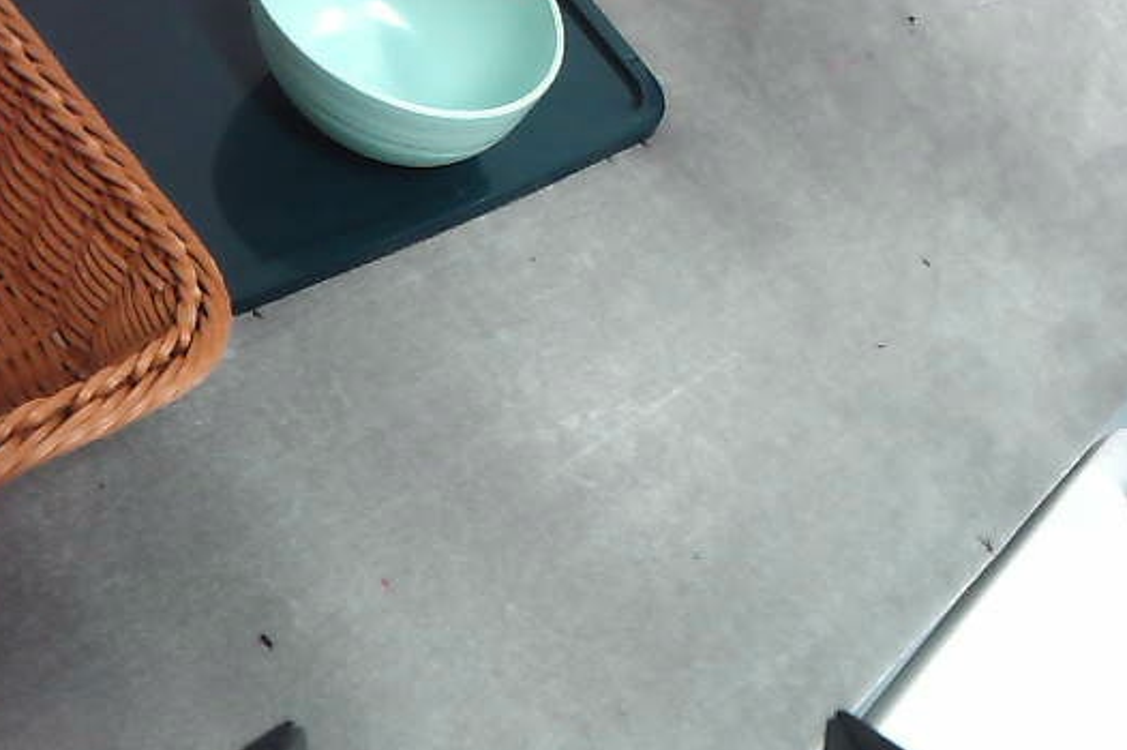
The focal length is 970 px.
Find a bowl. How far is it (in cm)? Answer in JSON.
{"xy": [416, 80], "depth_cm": 42.2}
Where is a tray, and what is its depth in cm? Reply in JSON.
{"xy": [283, 204], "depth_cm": 37.2}
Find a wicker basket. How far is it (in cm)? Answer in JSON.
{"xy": [54, 305], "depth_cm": 31.0}
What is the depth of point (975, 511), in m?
0.456
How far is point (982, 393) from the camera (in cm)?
49.2
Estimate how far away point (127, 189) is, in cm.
28.1
